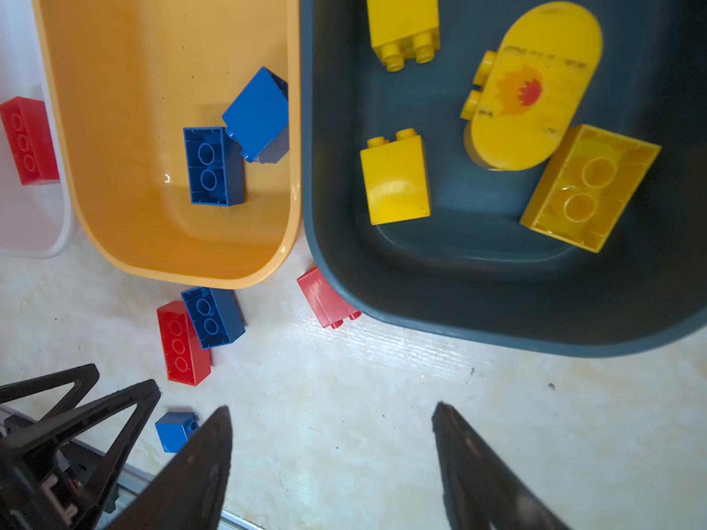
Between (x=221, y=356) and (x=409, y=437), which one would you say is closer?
(x=409, y=437)

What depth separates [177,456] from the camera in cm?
6.9

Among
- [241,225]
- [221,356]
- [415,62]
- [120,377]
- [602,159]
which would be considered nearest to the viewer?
[602,159]

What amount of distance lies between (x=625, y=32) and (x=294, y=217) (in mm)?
176

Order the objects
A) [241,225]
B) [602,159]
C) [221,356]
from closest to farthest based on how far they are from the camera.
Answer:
[602,159], [241,225], [221,356]

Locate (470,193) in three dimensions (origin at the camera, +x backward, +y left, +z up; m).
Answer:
(-0.180, -0.068, 0.040)

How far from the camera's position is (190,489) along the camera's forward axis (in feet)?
0.221

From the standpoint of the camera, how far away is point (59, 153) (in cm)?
17.2

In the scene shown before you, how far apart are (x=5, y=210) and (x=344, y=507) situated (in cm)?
39.6

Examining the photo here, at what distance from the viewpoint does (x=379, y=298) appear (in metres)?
0.150

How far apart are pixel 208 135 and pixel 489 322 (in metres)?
0.200

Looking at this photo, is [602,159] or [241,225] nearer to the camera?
[602,159]

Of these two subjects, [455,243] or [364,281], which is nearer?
[364,281]

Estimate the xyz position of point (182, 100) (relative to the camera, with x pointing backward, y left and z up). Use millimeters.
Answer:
(-210, 129, 116)

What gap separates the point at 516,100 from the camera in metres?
0.135

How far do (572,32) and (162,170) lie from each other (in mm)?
264

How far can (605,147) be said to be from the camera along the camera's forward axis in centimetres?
14.2

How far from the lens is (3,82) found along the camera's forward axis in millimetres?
242

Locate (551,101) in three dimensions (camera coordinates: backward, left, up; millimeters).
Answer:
(-133, -85, 66)

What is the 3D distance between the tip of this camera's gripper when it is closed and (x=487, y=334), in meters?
0.077

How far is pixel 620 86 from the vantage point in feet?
0.497

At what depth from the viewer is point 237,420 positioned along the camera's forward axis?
28.0 centimetres

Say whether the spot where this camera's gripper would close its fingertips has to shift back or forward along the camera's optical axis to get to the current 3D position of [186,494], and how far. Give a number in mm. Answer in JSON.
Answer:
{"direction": "back", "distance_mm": 30}

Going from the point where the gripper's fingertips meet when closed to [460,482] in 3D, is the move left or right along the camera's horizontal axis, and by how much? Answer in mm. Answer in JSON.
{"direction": "right", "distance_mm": 36}

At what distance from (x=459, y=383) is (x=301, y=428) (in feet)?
0.459

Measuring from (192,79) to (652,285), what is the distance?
0.285 metres

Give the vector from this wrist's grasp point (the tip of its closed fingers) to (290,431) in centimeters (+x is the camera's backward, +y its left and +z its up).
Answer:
(-17.0, 4.9, -9.1)
